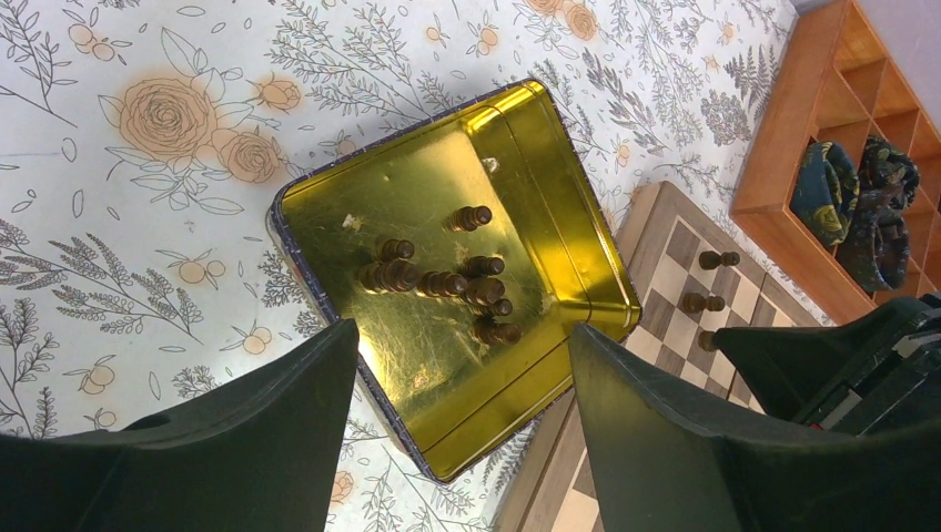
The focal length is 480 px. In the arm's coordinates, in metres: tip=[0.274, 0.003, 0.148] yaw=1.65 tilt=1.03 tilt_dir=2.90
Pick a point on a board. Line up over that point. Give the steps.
Board: pixel (668, 233)
Spot straight below the gripper: (355, 319)
Offset right in the picture ≈ 0.232 m
Offset up in the picture ≈ 0.064 m
Picture right, in the arm's axes = (cos(yaw), sin(yaw)) = (cos(1.65), sin(1.65)) = (-0.079, 0.997)
Picture up, in the arm's axes = (-sin(yaw), cos(yaw)) = (-0.997, -0.079)
Move = offset right × picture right + offset up × picture up = 0.232 × (-0.079, 0.997) + 0.064 × (-0.997, -0.079) = (-0.082, 0.226) m
Target = tip + move = (0.274, 0.003) + (-0.082, 0.226) = (0.192, 0.229) m
Length of the move = √((-0.082)² + 0.226²) = 0.240 m
Lined up already (within 0.02 m)? 0.240 ≥ 0.02, so no
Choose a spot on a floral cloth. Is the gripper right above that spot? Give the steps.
Floral cloth: pixel (181, 102)
Spot straight below the gripper: (355, 319)
Offset right in the picture ≈ -0.091 m
Offset up in the picture ≈ 0.109 m
Picture right, in the arm's axes = (cos(yaw), sin(yaw)) = (cos(1.65), sin(1.65)) = (-0.079, 0.997)
Picture up, in the arm's axes = (-sin(yaw), cos(yaw)) = (-0.997, -0.079)
Move = offset right × picture right + offset up × picture up = -0.091 × (-0.079, 0.997) + 0.109 × (-0.997, -0.079) = (-0.101, -0.099) m
Target = tip + move = (0.274, 0.003) + (-0.101, -0.099) = (0.173, -0.096) m
Length of the move = √((-0.101)² + (-0.099)²) = 0.141 m
Lined up (within 0.02 m)? 0.141 ≥ 0.02, so no
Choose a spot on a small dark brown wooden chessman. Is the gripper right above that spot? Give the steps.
Small dark brown wooden chessman: pixel (710, 259)
Spot straight below the gripper: (355, 319)
Offset right in the picture ≈ 0.270 m
Offset up in the picture ≈ 0.045 m
Picture right, in the arm's axes = (cos(yaw), sin(yaw)) = (cos(1.65), sin(1.65)) = (-0.079, 0.997)
Picture up, in the arm's axes = (-sin(yaw), cos(yaw)) = (-0.997, -0.079)
Move = offset right × picture right + offset up × picture up = 0.270 × (-0.079, 0.997) + 0.045 × (-0.997, -0.079) = (-0.066, 0.266) m
Target = tip + move = (0.274, 0.003) + (-0.066, 0.266) = (0.208, 0.269) m
Length of the move = √((-0.066)² + 0.266²) = 0.274 m
Lined up (within 0.02 m)? 0.274 ≥ 0.02, so no
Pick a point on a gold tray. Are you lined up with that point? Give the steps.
Gold tray: pixel (458, 390)
Spot straight below the gripper: (355, 319)
Offset right in the picture ≈ 0.065 m
Offset up in the picture ≈ -0.045 m
Picture right, in the arm's axes = (cos(yaw), sin(yaw)) = (cos(1.65), sin(1.65)) = (-0.079, 0.997)
Picture up, in the arm's axes = (-sin(yaw), cos(yaw)) = (-0.997, -0.079)
Move = offset right × picture right + offset up × picture up = 0.065 × (-0.079, 0.997) + (-0.045) × (-0.997, -0.079) = (0.040, 0.068) m
Target = tip + move = (0.274, 0.003) + (0.040, 0.068) = (0.314, 0.071) m
Length of the move = √(0.040² + 0.068²) = 0.079 m
Lined up (within 0.02 m)? 0.079 ≥ 0.02, so no
